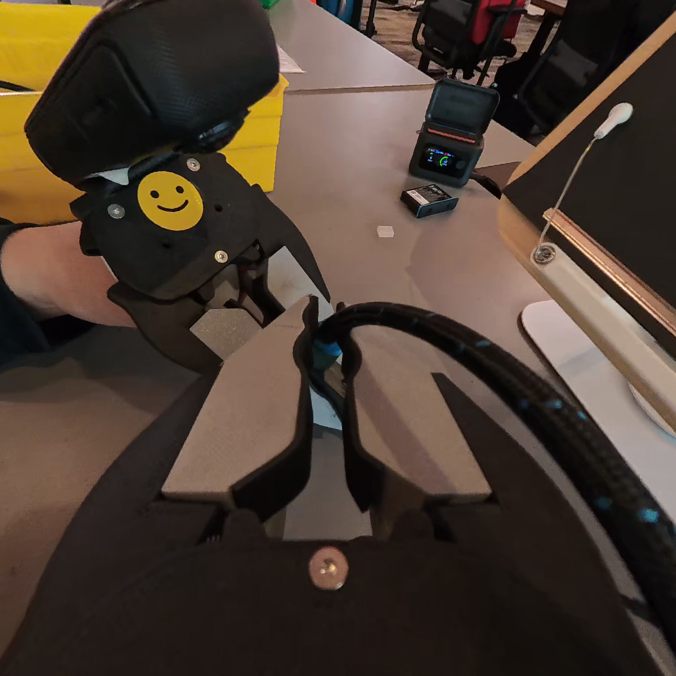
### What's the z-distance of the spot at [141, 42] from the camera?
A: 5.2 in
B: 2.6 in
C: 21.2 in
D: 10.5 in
B

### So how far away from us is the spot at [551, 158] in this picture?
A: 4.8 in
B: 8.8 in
B

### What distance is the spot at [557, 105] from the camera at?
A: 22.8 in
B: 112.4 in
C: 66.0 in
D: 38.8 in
C

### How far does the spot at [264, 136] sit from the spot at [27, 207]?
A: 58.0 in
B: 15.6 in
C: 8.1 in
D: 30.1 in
C

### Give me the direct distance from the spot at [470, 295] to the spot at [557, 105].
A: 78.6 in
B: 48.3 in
A

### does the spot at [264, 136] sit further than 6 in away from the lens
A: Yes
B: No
A

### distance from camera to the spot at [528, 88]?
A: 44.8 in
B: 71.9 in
B

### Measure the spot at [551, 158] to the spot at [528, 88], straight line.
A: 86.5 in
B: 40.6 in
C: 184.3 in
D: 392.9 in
A

